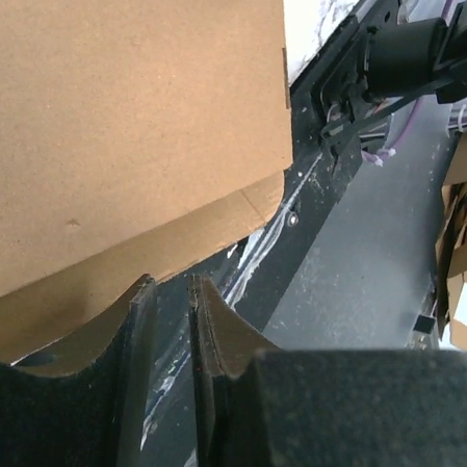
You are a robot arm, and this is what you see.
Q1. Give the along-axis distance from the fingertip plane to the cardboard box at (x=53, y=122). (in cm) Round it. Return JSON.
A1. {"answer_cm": 2}

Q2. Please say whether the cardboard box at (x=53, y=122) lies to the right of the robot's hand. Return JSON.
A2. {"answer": false}

